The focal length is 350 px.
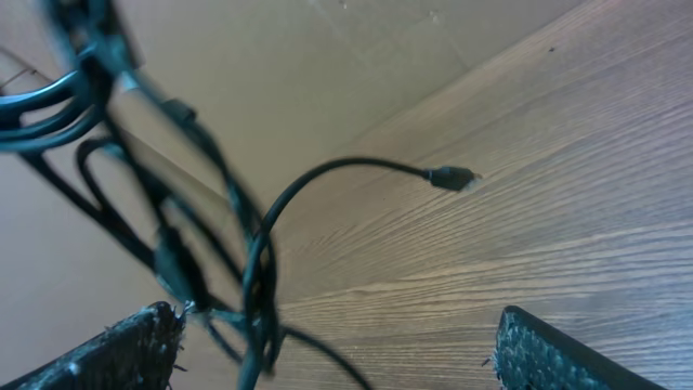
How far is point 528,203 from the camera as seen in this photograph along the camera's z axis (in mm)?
382

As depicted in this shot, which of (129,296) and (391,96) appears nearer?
(391,96)

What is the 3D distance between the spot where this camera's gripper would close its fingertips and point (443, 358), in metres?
0.306

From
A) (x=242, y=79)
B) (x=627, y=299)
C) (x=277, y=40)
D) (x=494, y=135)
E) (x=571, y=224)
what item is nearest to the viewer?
(x=627, y=299)

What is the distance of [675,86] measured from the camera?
338mm

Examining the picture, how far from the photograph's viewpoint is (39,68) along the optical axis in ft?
2.902

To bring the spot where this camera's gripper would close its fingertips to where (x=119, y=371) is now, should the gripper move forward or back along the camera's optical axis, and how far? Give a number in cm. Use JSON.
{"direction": "back", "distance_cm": 2.7}

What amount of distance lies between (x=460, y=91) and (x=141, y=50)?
0.666 metres

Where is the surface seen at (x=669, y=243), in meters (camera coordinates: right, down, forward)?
(0.255, 0.039, 0.273)

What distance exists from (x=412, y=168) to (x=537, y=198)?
8.82 inches

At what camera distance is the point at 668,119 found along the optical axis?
0.326 m

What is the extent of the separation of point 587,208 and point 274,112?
0.636 metres

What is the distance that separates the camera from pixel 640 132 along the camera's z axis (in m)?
0.337

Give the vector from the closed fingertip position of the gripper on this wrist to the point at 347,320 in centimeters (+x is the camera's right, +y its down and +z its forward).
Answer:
(0.5, 14.0, 38.9)

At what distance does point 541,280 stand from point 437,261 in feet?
0.401

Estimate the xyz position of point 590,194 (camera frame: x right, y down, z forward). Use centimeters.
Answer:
(24.0, 0.1, 33.8)

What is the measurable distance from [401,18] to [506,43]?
0.176 metres

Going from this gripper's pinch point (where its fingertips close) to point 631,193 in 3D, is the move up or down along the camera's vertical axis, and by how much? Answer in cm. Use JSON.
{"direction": "up", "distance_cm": 3.5}

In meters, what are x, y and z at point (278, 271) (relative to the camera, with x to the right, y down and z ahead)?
(-0.129, 0.156, 0.702)

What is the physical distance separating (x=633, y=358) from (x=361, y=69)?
573 mm

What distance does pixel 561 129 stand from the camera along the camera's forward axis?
40.5 centimetres

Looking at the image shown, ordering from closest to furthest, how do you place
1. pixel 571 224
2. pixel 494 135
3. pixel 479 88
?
1. pixel 571 224
2. pixel 494 135
3. pixel 479 88

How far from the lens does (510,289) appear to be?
0.342 meters

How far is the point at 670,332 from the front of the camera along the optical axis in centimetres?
24.4

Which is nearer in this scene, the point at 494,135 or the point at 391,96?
the point at 494,135

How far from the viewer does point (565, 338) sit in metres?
0.073
